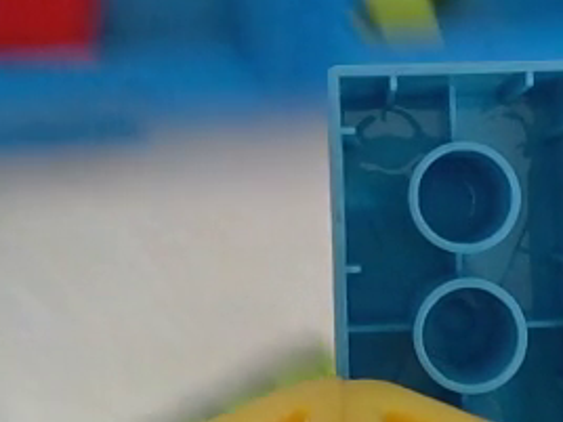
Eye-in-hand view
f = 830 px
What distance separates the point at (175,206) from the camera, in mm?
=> 267 millimetres
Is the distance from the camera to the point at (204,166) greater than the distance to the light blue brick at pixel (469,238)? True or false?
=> True
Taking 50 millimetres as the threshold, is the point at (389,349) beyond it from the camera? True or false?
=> True
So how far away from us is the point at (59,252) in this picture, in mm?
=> 260 millimetres
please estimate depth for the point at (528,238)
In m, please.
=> 0.109 metres
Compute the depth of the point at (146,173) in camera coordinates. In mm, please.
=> 268 millimetres
